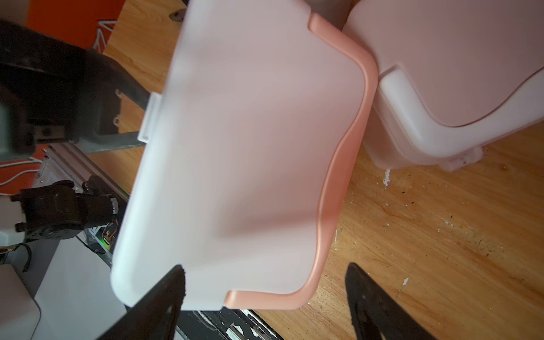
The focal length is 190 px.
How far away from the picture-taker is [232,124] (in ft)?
0.360

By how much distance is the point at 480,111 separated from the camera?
0.140 m

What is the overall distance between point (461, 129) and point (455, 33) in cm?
7.0

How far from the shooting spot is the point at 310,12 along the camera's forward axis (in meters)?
0.125

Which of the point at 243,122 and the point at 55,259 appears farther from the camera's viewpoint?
the point at 55,259

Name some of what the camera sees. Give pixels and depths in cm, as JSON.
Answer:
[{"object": "pink kit", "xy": [441, 59], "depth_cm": 14.8}]

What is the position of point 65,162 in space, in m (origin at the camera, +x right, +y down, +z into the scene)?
(-0.545, -0.011, 0.516)

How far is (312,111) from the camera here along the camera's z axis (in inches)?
5.24

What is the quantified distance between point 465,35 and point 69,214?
1.842ft

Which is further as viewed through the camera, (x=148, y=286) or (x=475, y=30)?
(x=475, y=30)

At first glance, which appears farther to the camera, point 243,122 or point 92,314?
point 92,314

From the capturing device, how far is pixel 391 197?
28.3 cm

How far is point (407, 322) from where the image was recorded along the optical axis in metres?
0.061

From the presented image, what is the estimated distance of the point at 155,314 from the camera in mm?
71

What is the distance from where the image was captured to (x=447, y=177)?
266 millimetres

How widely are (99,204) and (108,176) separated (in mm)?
87

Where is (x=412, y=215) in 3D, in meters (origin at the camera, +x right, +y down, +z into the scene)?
(0.210, 0.065, 0.273)

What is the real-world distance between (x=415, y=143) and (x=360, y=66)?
0.073 m
